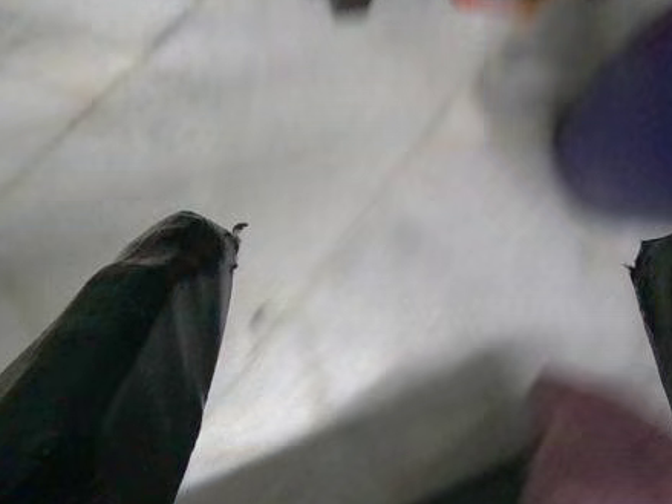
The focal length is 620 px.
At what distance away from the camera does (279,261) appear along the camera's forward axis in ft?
2.226

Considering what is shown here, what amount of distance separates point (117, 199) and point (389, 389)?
13.79 inches

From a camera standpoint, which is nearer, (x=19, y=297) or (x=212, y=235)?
(x=212, y=235)

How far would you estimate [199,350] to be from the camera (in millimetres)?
87

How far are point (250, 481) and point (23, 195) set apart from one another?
362 mm

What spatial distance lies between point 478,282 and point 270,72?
33.7 centimetres

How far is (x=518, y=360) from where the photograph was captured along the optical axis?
727 mm

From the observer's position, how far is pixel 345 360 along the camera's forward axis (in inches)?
27.00

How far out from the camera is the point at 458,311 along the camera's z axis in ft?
2.349

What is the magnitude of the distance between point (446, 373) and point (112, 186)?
1.346 ft

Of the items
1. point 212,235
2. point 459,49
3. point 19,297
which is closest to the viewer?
point 212,235

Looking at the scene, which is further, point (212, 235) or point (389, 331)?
point (389, 331)

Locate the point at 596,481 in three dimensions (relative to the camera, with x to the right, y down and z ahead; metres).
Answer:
(0.179, 0.158, 0.425)

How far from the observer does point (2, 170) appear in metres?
0.630

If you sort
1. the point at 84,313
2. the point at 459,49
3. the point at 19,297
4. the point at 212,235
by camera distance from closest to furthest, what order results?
the point at 84,313
the point at 212,235
the point at 19,297
the point at 459,49

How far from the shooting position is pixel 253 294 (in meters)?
0.670

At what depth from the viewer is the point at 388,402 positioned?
693 mm

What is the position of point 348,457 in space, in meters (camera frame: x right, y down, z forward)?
(0.014, 0.219, 0.680)

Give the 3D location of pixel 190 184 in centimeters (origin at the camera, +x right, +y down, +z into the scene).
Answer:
(-15.1, -7.1, 66.6)

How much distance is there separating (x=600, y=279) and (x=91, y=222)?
59.1 cm

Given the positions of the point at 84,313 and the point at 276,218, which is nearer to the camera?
the point at 84,313

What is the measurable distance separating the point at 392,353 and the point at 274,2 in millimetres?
415

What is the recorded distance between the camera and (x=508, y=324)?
2.387ft
